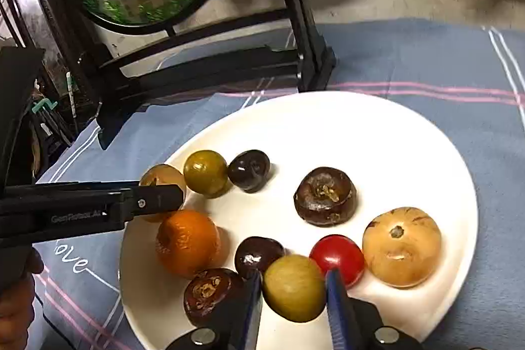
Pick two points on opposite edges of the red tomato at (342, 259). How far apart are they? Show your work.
Physical span ~ 3.1 cm
Opposite edges: (316, 243), (363, 272)
Span in the image = sqrt((363 - 316)**2 + (272 - 243)**2) = 55 px
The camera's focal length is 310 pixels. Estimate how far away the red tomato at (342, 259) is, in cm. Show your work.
Distance from the camera = focal length * physical span / span in the image = 310 * 3.1 / 55 = 17.5 cm
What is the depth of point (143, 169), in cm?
32.5
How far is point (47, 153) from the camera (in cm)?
146.8
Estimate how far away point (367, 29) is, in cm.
40.5
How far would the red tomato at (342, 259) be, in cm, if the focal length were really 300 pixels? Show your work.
Distance from the camera = focal length * physical span / span in the image = 300 * 3.1 / 55 = 16.9 cm
